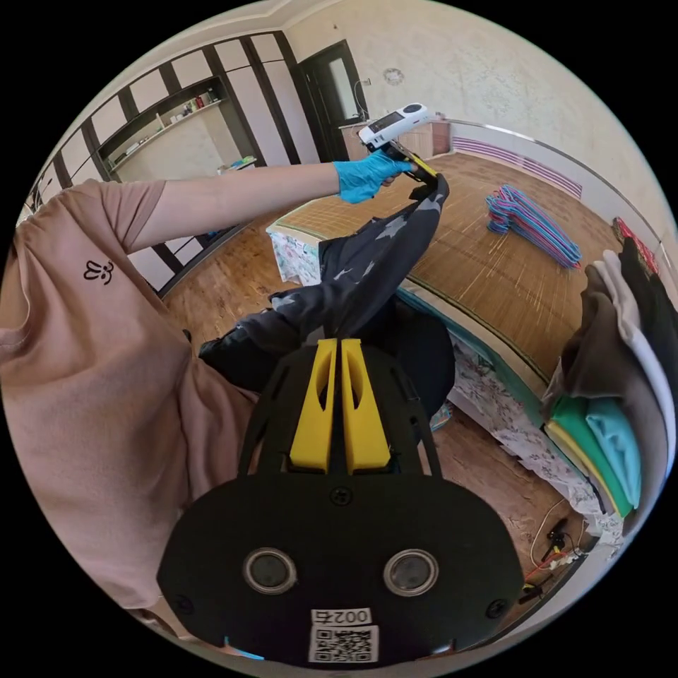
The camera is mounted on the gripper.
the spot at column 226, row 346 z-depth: 12.9 inches.
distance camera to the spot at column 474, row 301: 14.0 inches.
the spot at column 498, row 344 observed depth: 11.9 inches.
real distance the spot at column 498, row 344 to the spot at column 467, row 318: 3.1 inches.
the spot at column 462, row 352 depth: 15.2 inches.
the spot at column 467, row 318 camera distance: 13.4 inches.
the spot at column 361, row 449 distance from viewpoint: 2.4 inches.
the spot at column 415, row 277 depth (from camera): 16.4 inches.
